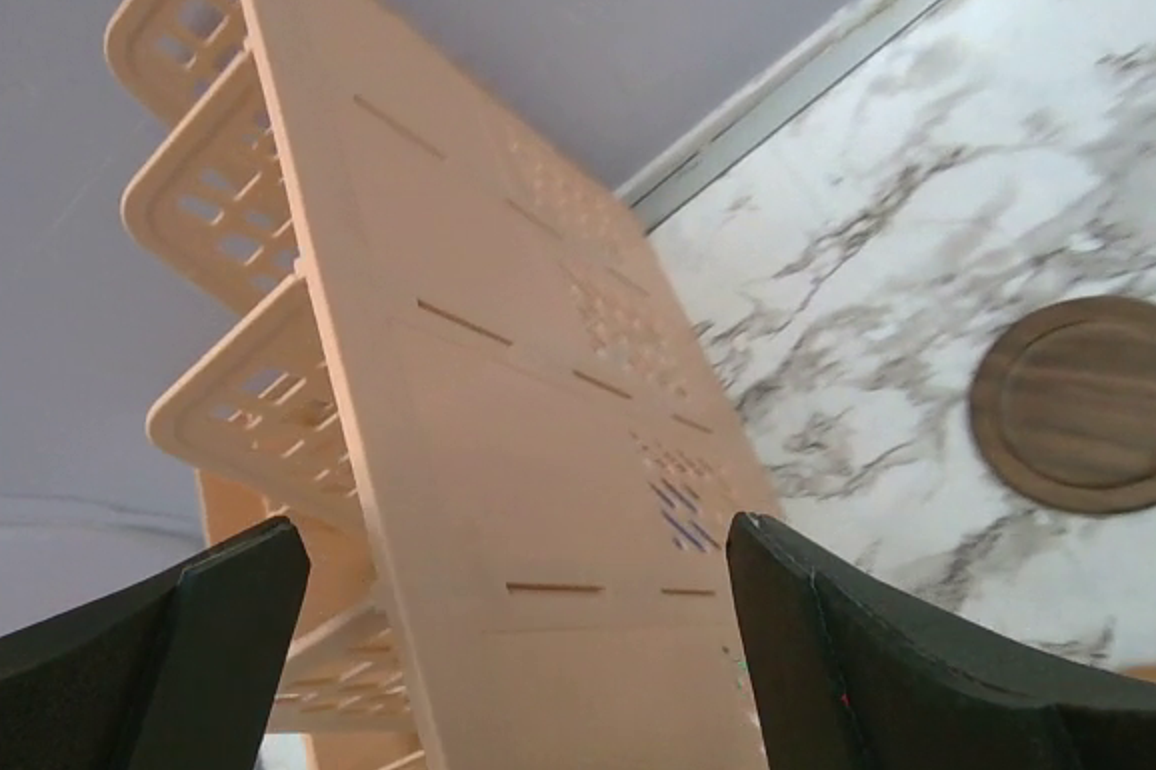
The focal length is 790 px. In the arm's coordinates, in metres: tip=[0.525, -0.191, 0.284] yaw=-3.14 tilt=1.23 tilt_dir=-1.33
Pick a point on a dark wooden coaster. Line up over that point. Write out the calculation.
Dark wooden coaster: pixel (1077, 401)
Going straight down, the gripper lands at: (854, 601)
Offset right in the image ≈ 0.098 m
Offset up in the image ≈ 0.075 m
Image right, in the arm's axes = (cos(yaw), sin(yaw)) = (cos(-3.14), sin(-3.14)) = (-1.000, -0.002)
Image up, in the arm's axes = (-sin(yaw), cos(yaw)) = (0.002, -1.000)
Move = offset right × image right + offset up × image up = 0.098 × (-1.000, -0.002) + 0.075 × (0.002, -1.000) = (-0.098, -0.075) m
New position = tip + move = (0.525, -0.191) + (-0.098, -0.075) = (0.427, -0.266) m
Distance to move = √((-0.098)² + (-0.075)²) = 0.123 m
Lined up before the move (within 0.02 m)? 0.123 ≥ 0.02, so no
